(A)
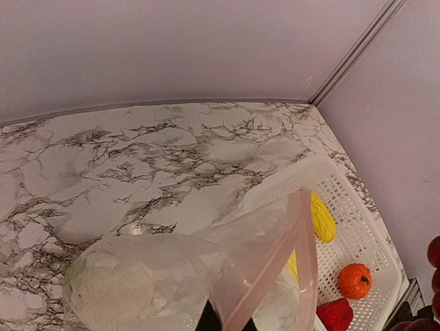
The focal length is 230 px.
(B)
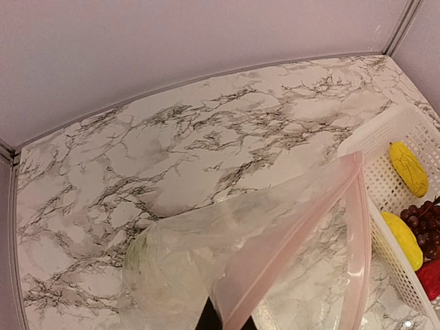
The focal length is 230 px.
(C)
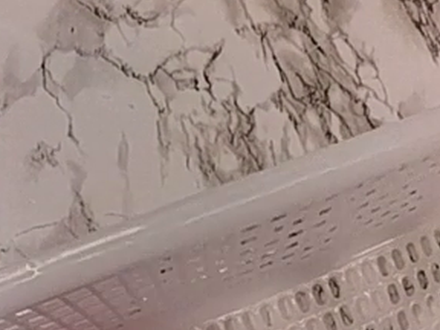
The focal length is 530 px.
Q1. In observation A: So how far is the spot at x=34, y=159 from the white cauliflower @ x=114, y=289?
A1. about 27.5 cm

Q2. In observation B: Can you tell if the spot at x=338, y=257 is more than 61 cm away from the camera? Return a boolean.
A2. false

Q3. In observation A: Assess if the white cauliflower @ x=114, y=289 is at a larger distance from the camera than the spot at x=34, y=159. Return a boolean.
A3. false

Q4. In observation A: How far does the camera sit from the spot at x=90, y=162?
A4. about 37.4 cm

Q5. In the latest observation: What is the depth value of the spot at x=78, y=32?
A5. about 28.5 cm

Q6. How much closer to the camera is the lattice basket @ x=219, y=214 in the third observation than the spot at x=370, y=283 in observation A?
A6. 22.1 cm

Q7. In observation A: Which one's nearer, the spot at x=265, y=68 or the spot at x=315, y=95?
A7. the spot at x=265, y=68

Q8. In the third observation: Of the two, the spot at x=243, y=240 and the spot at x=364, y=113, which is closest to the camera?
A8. the spot at x=243, y=240

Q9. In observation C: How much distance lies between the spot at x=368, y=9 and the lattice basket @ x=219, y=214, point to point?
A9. about 20.3 cm

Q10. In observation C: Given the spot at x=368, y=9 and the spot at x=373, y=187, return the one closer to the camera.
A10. the spot at x=373, y=187

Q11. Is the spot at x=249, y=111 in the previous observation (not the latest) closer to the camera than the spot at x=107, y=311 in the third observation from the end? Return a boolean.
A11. false

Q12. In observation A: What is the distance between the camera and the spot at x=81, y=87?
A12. about 39.6 cm

